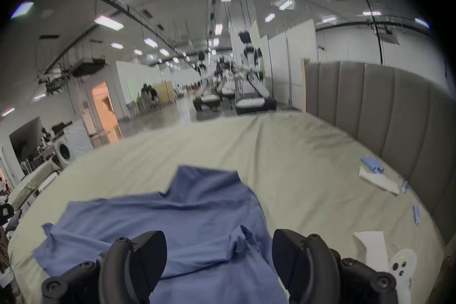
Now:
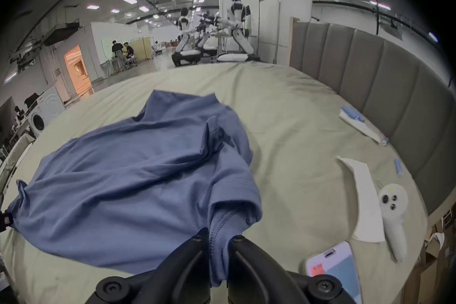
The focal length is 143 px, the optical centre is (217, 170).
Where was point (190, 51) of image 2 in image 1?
[210, 96]
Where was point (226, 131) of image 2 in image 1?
[249, 229]
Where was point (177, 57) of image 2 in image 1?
[198, 103]
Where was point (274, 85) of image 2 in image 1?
[295, 146]
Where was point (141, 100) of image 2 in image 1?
[166, 167]
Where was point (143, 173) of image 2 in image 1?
[174, 266]
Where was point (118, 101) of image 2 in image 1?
[143, 161]
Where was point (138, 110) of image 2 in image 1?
[164, 183]
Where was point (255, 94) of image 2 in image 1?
[276, 164]
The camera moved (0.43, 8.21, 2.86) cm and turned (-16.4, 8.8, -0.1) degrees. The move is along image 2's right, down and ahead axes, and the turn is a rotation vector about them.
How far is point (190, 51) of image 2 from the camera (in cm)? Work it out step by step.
Same point in image 1: (210, 96)
Lens distortion: too large to triangulate
Depth by eye ≈ 270.3 cm
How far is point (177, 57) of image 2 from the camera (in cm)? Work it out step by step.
Same point in image 1: (198, 103)
Lens distortion: too large to triangulate
Depth by eye ≈ 271.8 cm
